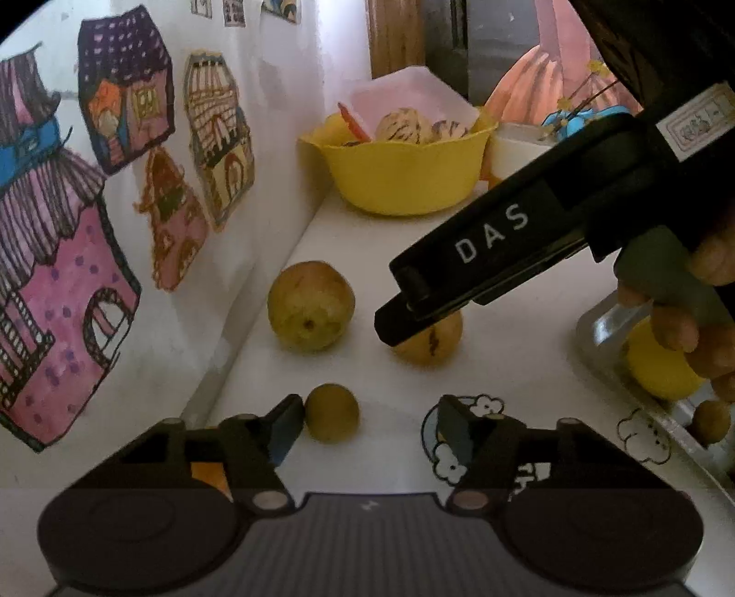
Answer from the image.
If some code reports x(the small fruit located at column 310, row 299) > x(the yellow fruit located at column 652, row 365) for this photo, which way across the image, left or right, does its x-axis run?
Answer: Left
On a slide of this picture viewed from its printed side, which way from the brownish fruit located at column 430, row 349 is the yellow fruit located at column 652, row 365, right or left?
Answer: Right
